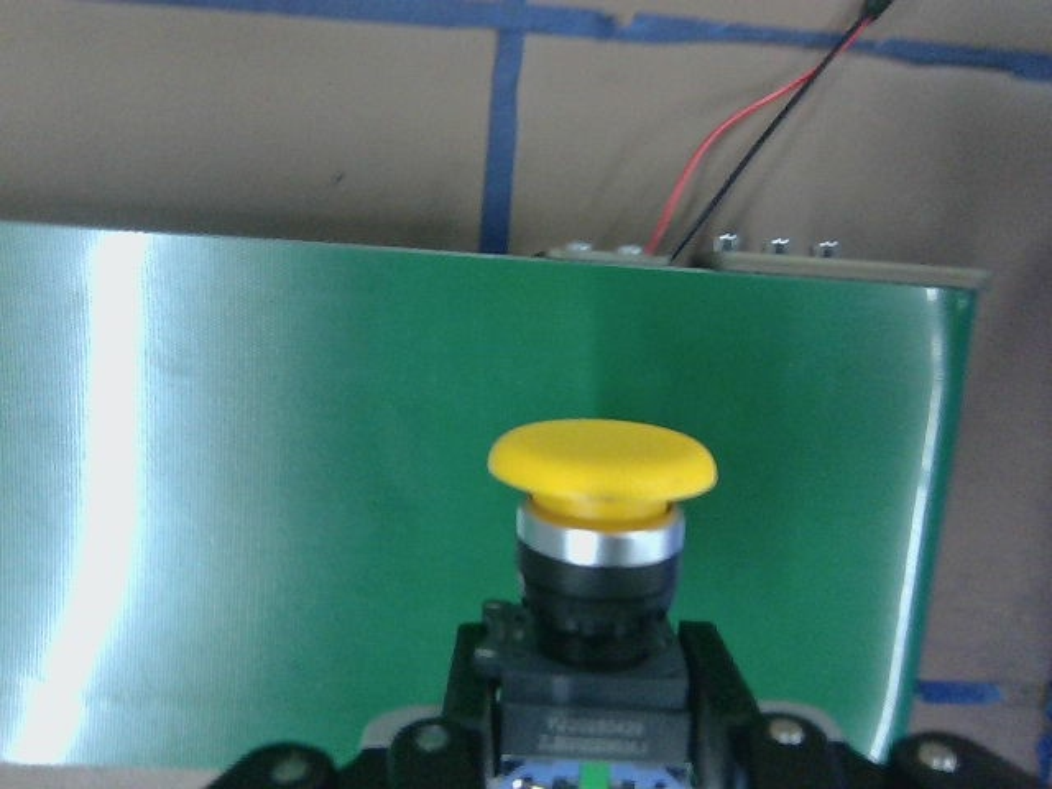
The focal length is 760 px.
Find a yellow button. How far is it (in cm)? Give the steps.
Pixel: (604, 475)
Edge pixels: (493, 475), (715, 475)
Size in pixels = 715 - 493 = 222 px
True size ≈ 4.1 cm
Distance from the camera = focal length · true size / size in pixels = 760 · 4.1 / 222 = 14.0 cm
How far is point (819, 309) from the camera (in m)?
0.213
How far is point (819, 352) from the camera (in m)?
0.215
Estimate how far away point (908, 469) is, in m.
0.221
